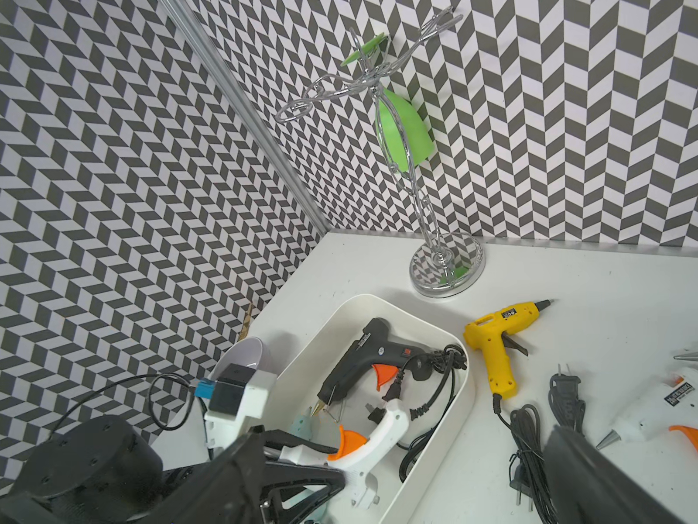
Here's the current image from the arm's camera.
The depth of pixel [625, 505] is 5.1 cm.
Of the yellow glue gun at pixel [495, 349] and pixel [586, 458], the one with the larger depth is the yellow glue gun at pixel [495, 349].
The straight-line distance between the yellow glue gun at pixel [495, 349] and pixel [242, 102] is 70.8 cm.
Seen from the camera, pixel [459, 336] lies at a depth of 44.0 cm.
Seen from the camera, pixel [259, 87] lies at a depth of 66.6 cm.
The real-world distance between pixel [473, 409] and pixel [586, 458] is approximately 34.1 cm.
